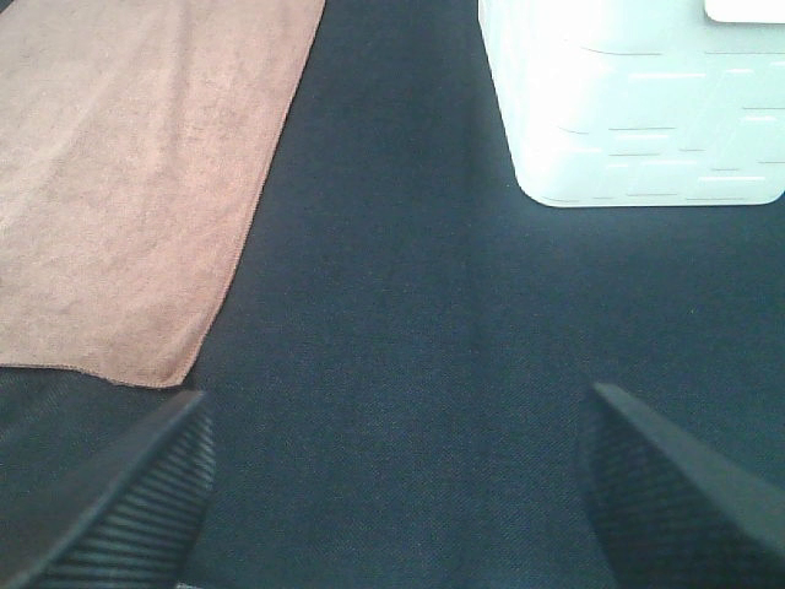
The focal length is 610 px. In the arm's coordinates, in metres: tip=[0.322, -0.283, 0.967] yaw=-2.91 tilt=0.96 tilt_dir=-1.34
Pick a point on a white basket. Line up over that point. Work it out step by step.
White basket: pixel (639, 103)
Going straight down, the gripper lands at: (378, 587)
Gap right in the image ≈ 0.160 m
Gap up in the image ≈ 0.261 m
Image right, in the arm's axes = (cos(yaw), sin(yaw)) = (cos(-2.91), sin(-2.91)) = (-0.973, -0.230)
Image up, in the arm's axes = (-sin(yaw), cos(yaw)) = (0.230, -0.973)
Move = gap right × image right + gap up × image up = 0.160 × (-0.973, -0.230) + 0.261 × (0.230, -0.973) = (-0.096, -0.291) m
New position = tip + move = (0.322, -0.283) + (-0.096, -0.291) = (0.226, -0.574) m
Distance to move = √((-0.096)² + (-0.291)²) = 0.306 m
Lined up before moving (within 0.02 m)? 0.306 ≥ 0.02, so no
